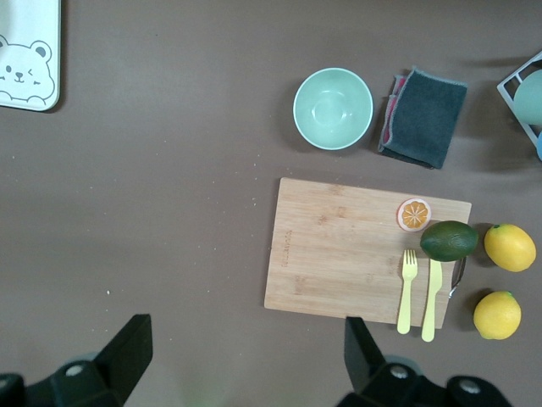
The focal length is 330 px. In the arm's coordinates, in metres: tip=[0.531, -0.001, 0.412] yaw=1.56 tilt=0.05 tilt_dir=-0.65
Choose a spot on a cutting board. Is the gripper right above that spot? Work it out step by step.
Cutting board: pixel (340, 243)
Spot straight below the gripper: (270, 203)
Offset right in the image ≈ 0.119 m
Offset up in the image ≈ -0.071 m
Image right, in the arm's axes = (cos(yaw), sin(yaw)) = (cos(1.56), sin(1.56)) = (0.011, 1.000)
Image up, in the arm's axes = (-sin(yaw), cos(yaw)) = (-1.000, 0.011)
Move = offset right × image right + offset up × image up = 0.119 × (0.011, 1.000) + (-0.071) × (-1.000, 0.011) = (0.072, 0.118) m
Goal = tip + move = (0.531, -0.001) + (0.072, 0.118) = (0.603, 0.117) m
Distance to move = √(0.072² + 0.118²) = 0.138 m
Lined up (within 0.02 m)? 0.138 ≥ 0.02, so no
